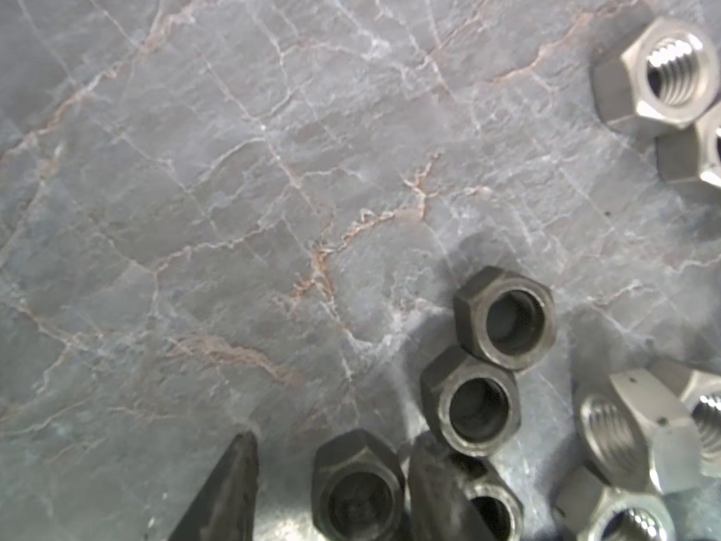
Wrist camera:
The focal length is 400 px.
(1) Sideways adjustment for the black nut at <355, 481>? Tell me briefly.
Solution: Measured left/right from the fingertips, the black nut at <355, 481> sits 0.6 centimetres right.
